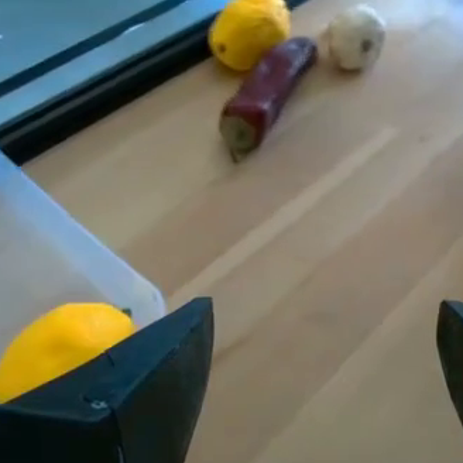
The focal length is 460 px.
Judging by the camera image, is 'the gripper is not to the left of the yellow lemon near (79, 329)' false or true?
true
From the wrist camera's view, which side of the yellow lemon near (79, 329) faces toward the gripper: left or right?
right
